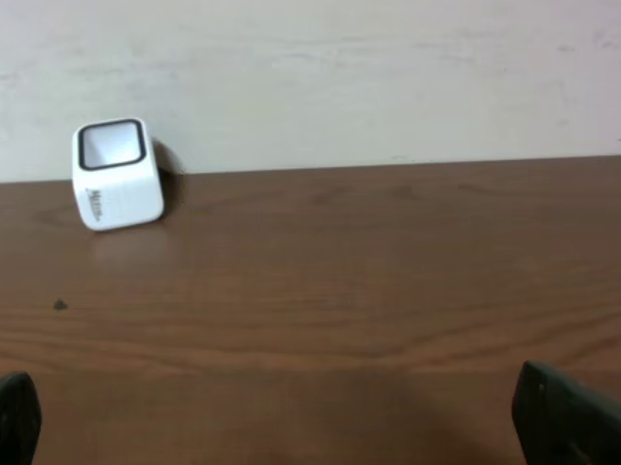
Order pixel (540,250) and pixel (284,102) by distance to the camera: which is closest?
pixel (540,250)
Work out how far pixel (357,260) is from the camera's viewpoint.
17.1 inches
Tell me how far into the scene pixel (131,130) sits, measured from the camera.
20.4 inches
In this photo, does pixel (258,90) lie less than 37 inches from the point the shot was taken from? Write 1 for yes and 0 for no.
1
In this picture, how far from the camera is pixel (573,244)?
17.5 inches
